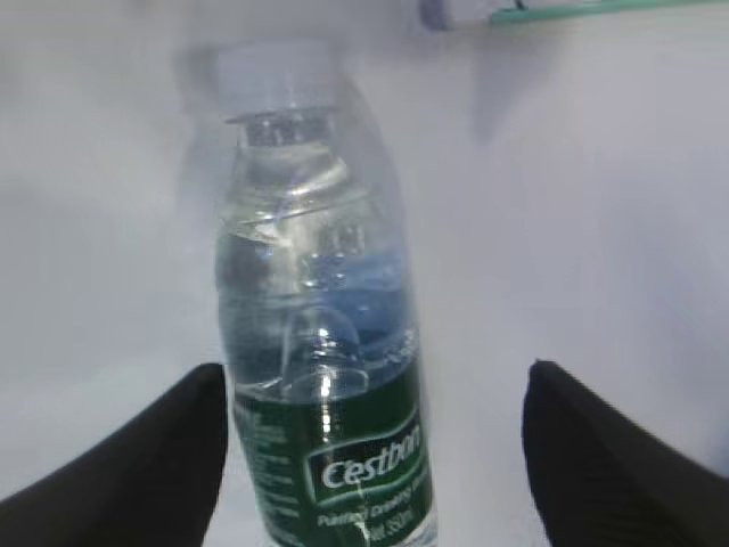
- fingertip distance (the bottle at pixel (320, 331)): 1.6 inches.
